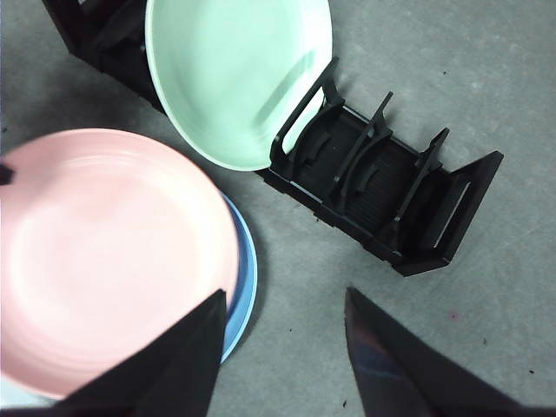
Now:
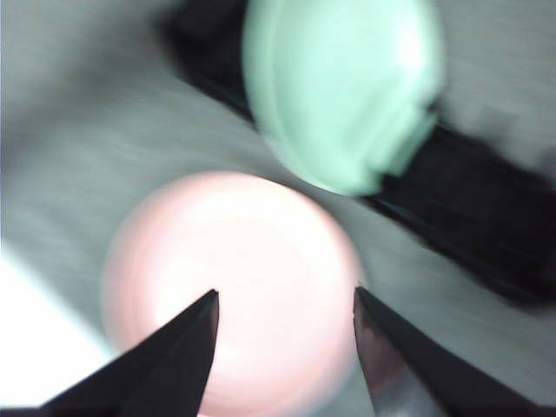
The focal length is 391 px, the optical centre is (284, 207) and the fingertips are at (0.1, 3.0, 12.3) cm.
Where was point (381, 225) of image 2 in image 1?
[278, 201]
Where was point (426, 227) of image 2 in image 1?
[314, 199]
